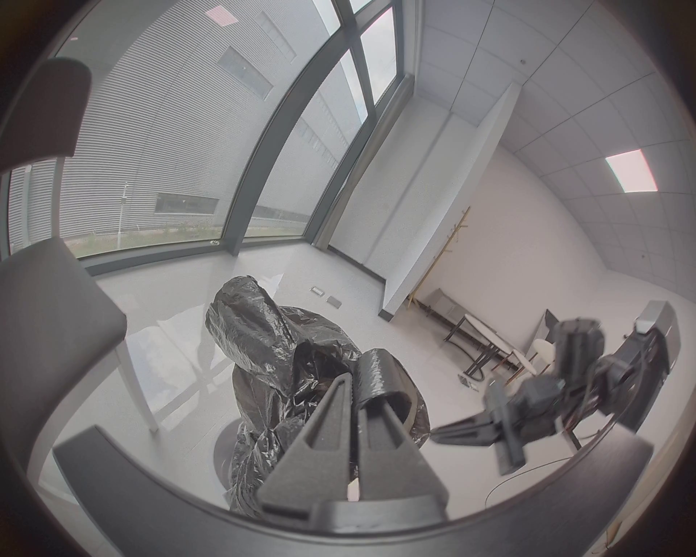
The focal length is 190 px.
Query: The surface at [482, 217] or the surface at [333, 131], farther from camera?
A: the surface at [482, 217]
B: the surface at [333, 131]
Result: A
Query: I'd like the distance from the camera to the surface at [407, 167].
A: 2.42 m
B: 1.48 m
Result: A
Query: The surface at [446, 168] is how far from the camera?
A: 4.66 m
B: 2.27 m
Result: B
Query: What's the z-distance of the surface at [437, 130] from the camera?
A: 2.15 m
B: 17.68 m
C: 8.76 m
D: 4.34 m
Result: A
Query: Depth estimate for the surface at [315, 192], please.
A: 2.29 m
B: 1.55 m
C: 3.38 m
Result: A
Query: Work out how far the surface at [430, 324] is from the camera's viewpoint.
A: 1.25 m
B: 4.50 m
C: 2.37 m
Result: C
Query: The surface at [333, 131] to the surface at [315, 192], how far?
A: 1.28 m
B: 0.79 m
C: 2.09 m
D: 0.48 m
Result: B
